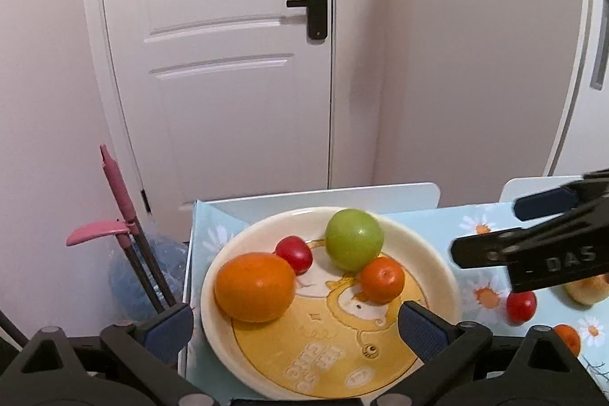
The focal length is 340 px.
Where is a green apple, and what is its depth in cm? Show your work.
Location: (353, 233)
Opposite edges: (334, 215), (371, 261)
Span in the image = sqrt((371 - 334)^2 + (261 - 215)^2) = 59 px
Actual span ≈ 5.0 cm
Depth = focal length * actual span / span in the image = 340 * 5.0 / 59 = 28.8 cm
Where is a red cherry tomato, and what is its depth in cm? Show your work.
Location: (293, 250)
Opposite edges: (282, 240), (310, 267)
Span in the image = sqrt((310 - 282)^2 + (267 - 240)^2) = 39 px
Actual span ≈ 3.4 cm
Depth = focal length * actual span / span in the image = 340 * 3.4 / 39 = 29.6 cm
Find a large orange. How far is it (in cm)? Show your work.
Location: (255, 284)
Opposite edges: (214, 287), (294, 287)
Span in the image = 294 - 214 = 80 px
Actual span ≈ 5.9 cm
Depth = focal length * actual span / span in the image = 340 * 5.9 / 80 = 25.1 cm
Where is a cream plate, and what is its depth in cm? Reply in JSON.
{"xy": [336, 343], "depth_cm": 24.2}
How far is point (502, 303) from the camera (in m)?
0.27
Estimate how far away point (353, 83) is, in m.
1.11
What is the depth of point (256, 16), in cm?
91.7
